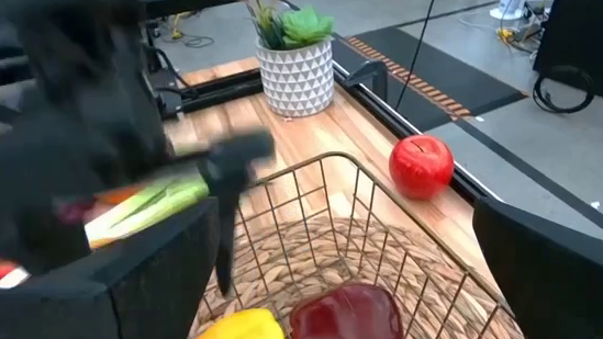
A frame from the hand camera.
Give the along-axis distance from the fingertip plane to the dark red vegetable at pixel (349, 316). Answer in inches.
4.6 in ahead.
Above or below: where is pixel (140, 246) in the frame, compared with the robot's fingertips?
In the frame, pixel (140, 246) is below the robot's fingertips.
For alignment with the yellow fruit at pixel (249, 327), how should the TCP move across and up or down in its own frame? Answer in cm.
You'd move 6.4 cm to the left and 17.0 cm down.
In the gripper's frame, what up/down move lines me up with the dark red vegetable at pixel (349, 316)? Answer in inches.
The gripper should go 6.4 in down.
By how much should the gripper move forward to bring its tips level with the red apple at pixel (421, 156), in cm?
30.9 cm in the pointing direction.
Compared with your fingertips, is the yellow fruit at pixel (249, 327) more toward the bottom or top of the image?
The yellow fruit at pixel (249, 327) is closer to the bottom edge than the fingertips.
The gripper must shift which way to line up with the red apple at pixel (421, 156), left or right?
I'm going with right.
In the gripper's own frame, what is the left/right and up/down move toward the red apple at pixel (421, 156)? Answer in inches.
The in-plane displacement from the gripper axis to the red apple at pixel (421, 156) amounts to 4.5 in to the right and 4.1 in down.
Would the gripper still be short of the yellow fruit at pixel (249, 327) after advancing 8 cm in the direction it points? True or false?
True.
